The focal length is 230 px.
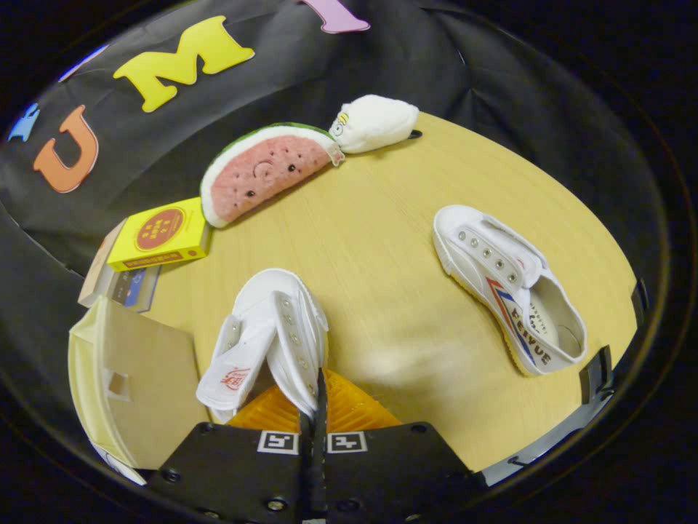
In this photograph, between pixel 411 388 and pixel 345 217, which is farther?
pixel 345 217

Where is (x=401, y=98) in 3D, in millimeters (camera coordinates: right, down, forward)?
(201, -625, 579)

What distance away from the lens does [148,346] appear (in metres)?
0.18

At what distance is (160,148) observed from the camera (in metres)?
0.41

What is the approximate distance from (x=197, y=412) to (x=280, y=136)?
1.670 ft

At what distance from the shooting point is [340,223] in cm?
34.9

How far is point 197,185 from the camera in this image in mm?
552

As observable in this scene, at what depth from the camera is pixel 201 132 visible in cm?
43.9

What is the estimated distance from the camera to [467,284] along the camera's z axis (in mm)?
219

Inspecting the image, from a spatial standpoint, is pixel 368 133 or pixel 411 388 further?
pixel 368 133

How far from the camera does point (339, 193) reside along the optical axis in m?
0.40

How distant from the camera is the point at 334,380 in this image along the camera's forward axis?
0.12 metres

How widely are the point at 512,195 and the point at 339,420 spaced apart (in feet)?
1.31

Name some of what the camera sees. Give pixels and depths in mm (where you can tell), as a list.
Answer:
- yellow box (161, 234): 359 mm
- white plush (373, 124): 362 mm
- white canvas shoe (274, 327)
- wooden table (372, 240): 312 mm
- watermelon-slice plush (267, 171): 365 mm
- storage box (136, 378)

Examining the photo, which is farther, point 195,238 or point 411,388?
point 195,238

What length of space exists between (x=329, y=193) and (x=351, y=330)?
0.28 m

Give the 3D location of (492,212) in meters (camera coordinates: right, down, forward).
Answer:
(0.210, -0.081, 0.285)

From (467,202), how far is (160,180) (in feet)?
2.50
